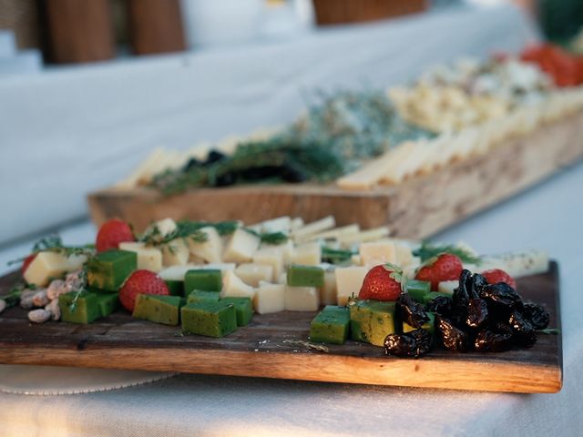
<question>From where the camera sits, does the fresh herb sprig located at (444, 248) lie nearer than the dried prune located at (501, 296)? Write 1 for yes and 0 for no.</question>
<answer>0</answer>
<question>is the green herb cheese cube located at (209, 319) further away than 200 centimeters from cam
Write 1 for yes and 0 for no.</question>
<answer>0</answer>
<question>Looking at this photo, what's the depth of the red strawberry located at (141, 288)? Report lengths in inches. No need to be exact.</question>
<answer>It's roughly 29 inches from the lens.</answer>
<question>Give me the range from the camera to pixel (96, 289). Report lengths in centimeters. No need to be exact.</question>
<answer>The camera is 74 centimeters from pixel (96, 289).</answer>
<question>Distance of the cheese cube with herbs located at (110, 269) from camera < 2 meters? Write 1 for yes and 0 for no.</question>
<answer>1</answer>
